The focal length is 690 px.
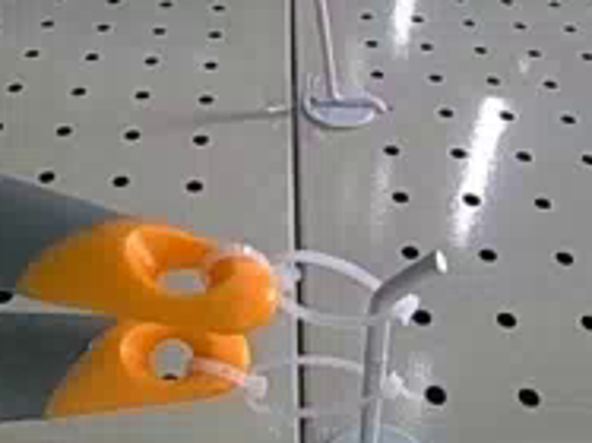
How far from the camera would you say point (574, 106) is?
332 millimetres

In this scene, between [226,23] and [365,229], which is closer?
[365,229]

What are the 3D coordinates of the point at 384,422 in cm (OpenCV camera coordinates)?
(2.6, 5.9, 20.9)

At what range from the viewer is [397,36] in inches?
14.26

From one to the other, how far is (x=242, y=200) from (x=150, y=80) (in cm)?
8.6

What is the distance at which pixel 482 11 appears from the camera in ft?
1.28

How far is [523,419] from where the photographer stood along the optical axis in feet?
0.70

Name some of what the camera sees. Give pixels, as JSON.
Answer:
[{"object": "white hook", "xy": [378, 425]}]

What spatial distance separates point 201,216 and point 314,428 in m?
0.09

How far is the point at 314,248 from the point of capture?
255 millimetres

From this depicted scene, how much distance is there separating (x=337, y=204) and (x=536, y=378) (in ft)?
0.31

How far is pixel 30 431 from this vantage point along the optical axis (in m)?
0.20

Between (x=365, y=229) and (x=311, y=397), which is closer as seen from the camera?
(x=311, y=397)

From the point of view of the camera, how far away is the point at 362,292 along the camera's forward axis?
0.24 metres

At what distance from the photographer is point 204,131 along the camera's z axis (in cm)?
29.5

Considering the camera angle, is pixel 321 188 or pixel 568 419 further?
pixel 321 188

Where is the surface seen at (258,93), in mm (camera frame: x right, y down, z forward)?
(-18, -59, 314)

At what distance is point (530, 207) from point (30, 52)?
0.779 feet
